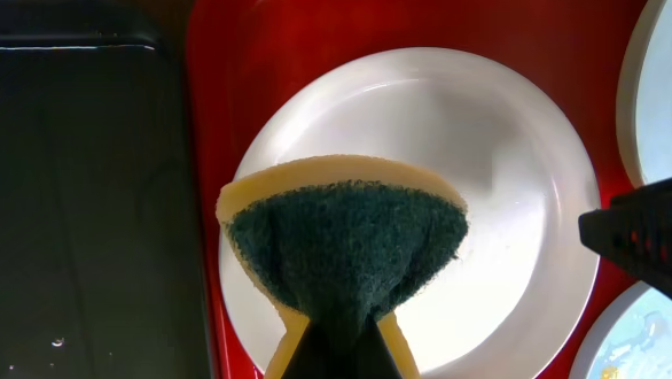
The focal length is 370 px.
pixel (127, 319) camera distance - 0.182 metres
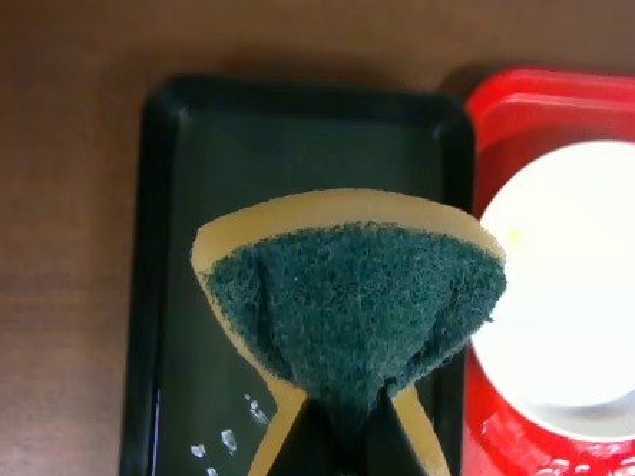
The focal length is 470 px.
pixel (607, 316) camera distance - 0.297 metres
